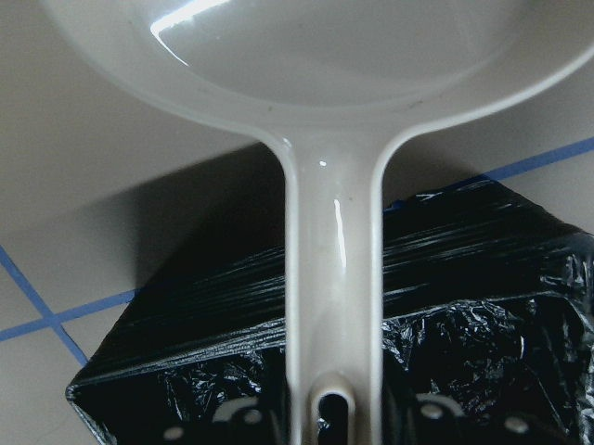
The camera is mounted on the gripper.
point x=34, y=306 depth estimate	13.9 in
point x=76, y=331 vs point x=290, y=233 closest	point x=290, y=233
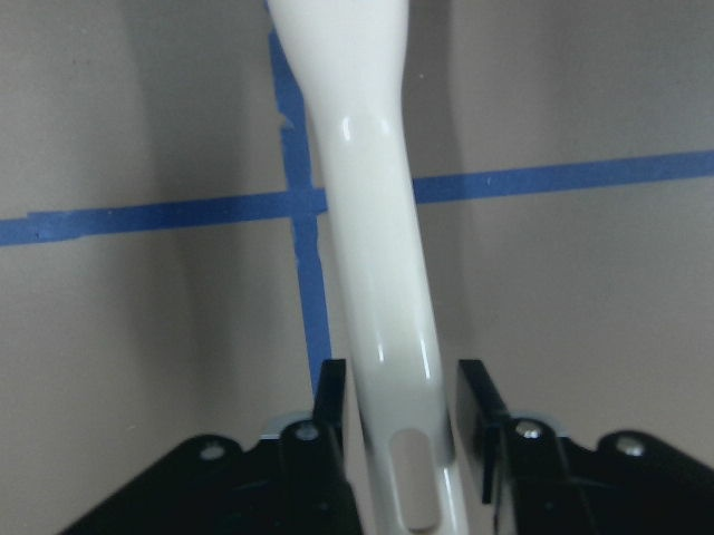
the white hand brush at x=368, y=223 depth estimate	5.2 in
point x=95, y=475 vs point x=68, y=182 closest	point x=68, y=182
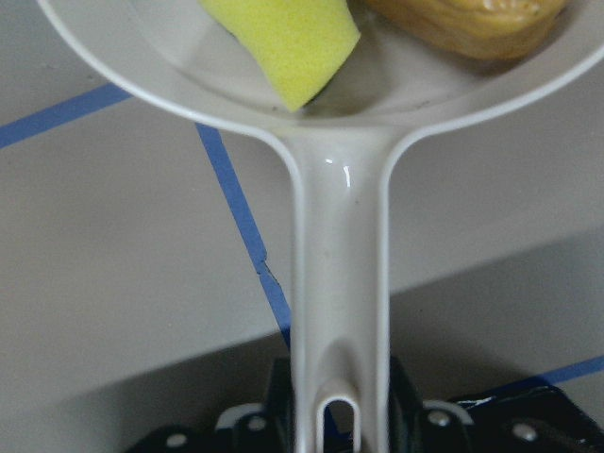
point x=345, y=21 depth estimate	6.7 in
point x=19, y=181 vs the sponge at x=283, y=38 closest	the sponge at x=283, y=38
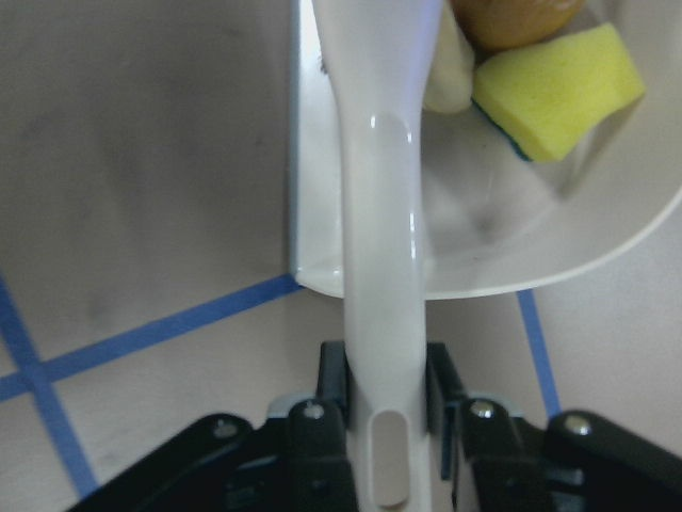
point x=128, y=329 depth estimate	8.8 in
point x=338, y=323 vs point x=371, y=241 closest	point x=371, y=241
